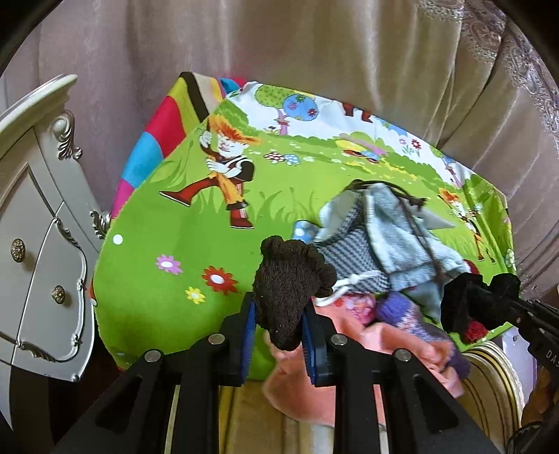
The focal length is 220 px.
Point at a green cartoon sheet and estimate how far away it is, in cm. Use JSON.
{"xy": [179, 261], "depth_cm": 18.4}
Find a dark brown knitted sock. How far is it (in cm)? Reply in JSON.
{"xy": [293, 273], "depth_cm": 10.8}
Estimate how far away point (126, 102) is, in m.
0.337
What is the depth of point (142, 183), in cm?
19.6
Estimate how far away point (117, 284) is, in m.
0.144
